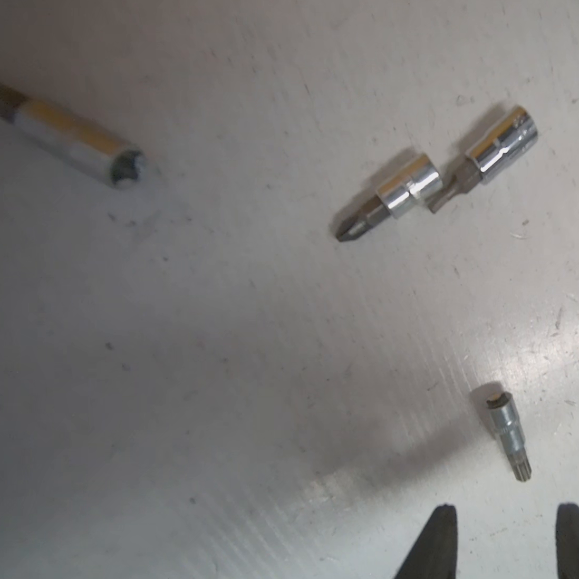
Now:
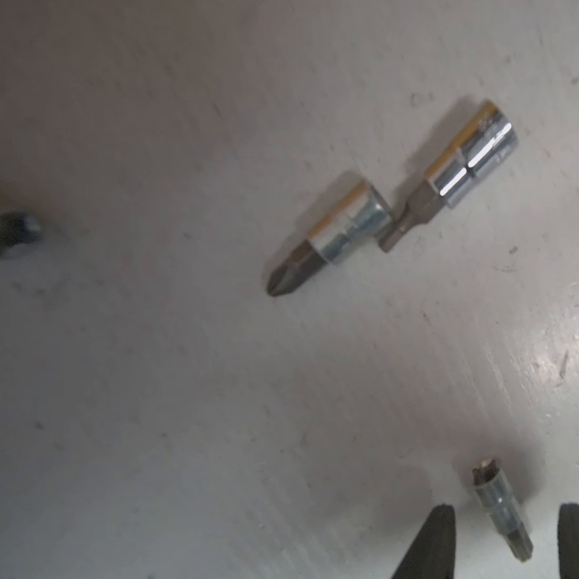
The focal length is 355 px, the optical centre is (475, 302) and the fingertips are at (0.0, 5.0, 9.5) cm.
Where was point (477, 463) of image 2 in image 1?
[489, 396]
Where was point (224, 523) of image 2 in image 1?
[269, 447]
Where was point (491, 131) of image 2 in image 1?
[522, 127]
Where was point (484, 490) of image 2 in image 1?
[497, 413]
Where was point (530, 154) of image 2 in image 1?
[541, 151]
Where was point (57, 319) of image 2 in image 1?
[143, 248]
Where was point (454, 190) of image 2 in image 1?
[491, 168]
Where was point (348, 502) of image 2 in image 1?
[380, 429]
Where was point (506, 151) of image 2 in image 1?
[529, 144]
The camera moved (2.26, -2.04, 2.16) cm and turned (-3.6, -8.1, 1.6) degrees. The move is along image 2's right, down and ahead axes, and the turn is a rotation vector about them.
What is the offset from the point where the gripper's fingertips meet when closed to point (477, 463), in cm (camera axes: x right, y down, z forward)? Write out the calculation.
Match in image 1: (489, 396)
Lens distortion: small
Without the rotation = (489, 396) rotated by (3.6, 8.1, -1.6) degrees = (542, 373)
Parallax in y = 373 - 463 = -90 px
Pixels from centre = 373 - 302 = 71 px
Depth = (focal length × move down - pixels from centre × move ahead) / parallax = (355 × (-2.04) - 71 × 2.16) / (-90) = (-724.2 - 153.36) / (-90) = -877.56 / (-90) = 9.8 cm
Right of the camera ≈ 0.0 cm
Down from the camera ≈ 4.1 cm
From the fingertips = (right, down, depth) - fingertips = (0.0, 4.1, 9.8) - (0.0, 5.0, 9.5) = (0.0, -0.9, 0.3) cm
Between the fingers? maybe
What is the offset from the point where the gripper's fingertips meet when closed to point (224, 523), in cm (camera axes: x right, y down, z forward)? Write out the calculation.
Match in image 1: (269, 447)
Lens distortion: small
Without the rotation = (269, 447) rotated by (3.6, 8.1, -1.6) degrees = (338, 418)
Parallax in x = 338 - 224 = 114 px
Pixels from centre = 338 - 475 = -137 px
Depth = (focal length × move right - pixels from centre × move ahead) / parallax = (355 × 2.26 - (-137) × 2.16) / 114 = (802.3 - (-295.92)) / 114 = 1098.22 / 114 = 9.6 cm
Right of the camera ≈ -6.9 cm
Down from the camera ≈ 5.7 cm
From the fingertips = (right, down, depth) - fingertips = (-6.9, 5.7, 9.6) - (0.0, 5.0, 9.5) = (-6.9, 0.7, 0.1) cm
Between the fingers? no
